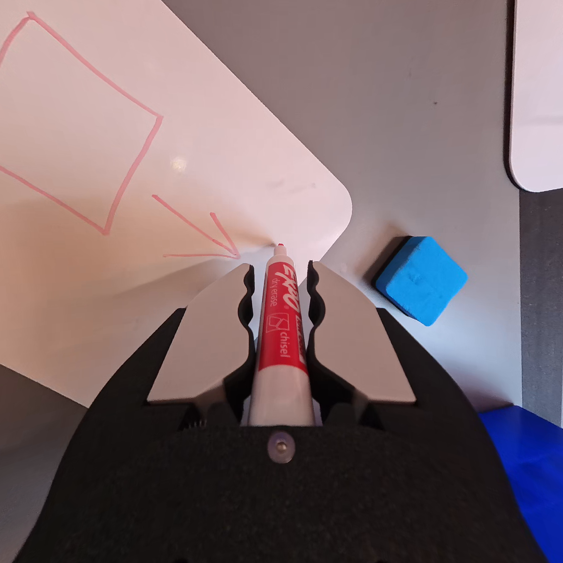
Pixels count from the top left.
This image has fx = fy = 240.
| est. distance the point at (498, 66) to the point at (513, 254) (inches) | 5.5 |
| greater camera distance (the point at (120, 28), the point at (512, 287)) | point at (512, 287) |
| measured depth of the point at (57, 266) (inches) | 5.7 |
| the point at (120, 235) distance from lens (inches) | 5.8 |
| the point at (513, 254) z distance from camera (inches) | 7.8 |
